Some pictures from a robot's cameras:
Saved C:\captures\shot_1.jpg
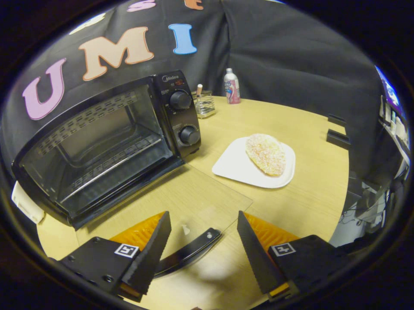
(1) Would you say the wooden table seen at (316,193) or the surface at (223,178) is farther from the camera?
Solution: The surface at (223,178) is more distant.
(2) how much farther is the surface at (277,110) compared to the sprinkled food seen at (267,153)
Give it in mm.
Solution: Something like 227 mm.
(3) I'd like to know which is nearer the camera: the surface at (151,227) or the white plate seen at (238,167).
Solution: The surface at (151,227), by the look of it.
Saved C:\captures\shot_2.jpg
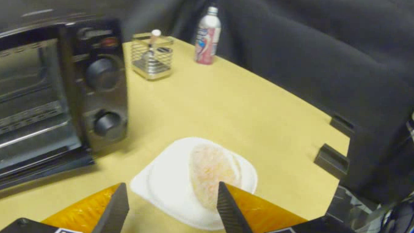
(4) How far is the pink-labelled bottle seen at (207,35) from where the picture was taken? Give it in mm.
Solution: 495 mm from the camera.
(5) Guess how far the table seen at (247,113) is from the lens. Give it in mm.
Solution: Looks like 389 mm.
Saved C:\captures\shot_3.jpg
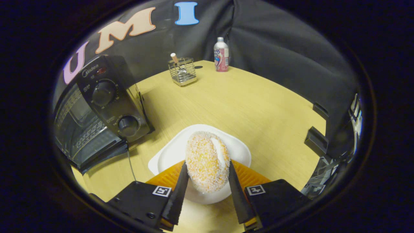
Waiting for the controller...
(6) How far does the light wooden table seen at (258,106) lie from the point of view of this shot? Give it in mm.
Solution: 233 mm.
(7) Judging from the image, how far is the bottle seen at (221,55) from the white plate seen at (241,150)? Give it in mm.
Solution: Close to 400 mm.
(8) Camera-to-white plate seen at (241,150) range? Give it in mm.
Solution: Maybe 155 mm.
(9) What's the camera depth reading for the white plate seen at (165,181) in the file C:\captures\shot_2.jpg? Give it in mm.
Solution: The white plate seen at (165,181) in the file C:\captures\shot_2.jpg sits about 231 mm away.
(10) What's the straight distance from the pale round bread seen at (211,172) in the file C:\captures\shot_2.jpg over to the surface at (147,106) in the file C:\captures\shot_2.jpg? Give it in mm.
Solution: I'd say 193 mm.
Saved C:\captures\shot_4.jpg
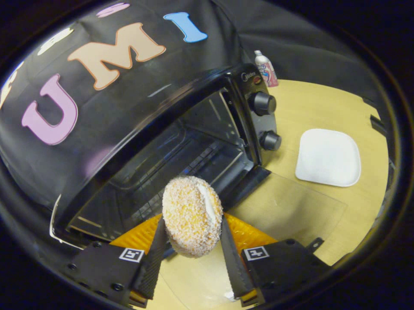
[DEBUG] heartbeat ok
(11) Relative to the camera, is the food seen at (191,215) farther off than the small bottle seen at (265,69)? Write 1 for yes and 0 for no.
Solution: 0
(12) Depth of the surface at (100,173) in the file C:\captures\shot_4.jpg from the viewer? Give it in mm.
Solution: Its depth is about 84 mm.
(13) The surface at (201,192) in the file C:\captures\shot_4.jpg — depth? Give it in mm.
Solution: 117 mm.
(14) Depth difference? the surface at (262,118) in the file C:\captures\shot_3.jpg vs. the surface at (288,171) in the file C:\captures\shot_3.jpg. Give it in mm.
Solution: The surface at (262,118) in the file C:\captures\shot_3.jpg sits 87 mm further back.
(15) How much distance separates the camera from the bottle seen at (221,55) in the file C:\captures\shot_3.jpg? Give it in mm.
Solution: The bottle seen at (221,55) in the file C:\captures\shot_3.jpg sits about 343 mm away.
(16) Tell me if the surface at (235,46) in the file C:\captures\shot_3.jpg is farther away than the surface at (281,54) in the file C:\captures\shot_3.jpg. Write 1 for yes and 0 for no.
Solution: 1
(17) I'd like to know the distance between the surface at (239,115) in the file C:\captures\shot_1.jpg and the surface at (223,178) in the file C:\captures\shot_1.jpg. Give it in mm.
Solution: My estimate is 316 mm.
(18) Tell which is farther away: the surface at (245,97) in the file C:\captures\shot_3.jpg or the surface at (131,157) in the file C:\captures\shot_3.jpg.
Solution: I think the surface at (245,97) in the file C:\captures\shot_3.jpg.
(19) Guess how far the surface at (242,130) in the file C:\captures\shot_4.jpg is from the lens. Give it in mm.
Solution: That's 184 mm.
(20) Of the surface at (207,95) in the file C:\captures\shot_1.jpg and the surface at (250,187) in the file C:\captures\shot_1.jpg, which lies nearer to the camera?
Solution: The closer one is the surface at (250,187) in the file C:\captures\shot_1.jpg.
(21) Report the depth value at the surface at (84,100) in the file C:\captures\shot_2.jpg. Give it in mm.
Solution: Depth: 171 mm.
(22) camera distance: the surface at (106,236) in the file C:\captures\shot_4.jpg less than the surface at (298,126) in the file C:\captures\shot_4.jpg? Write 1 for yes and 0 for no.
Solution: 1
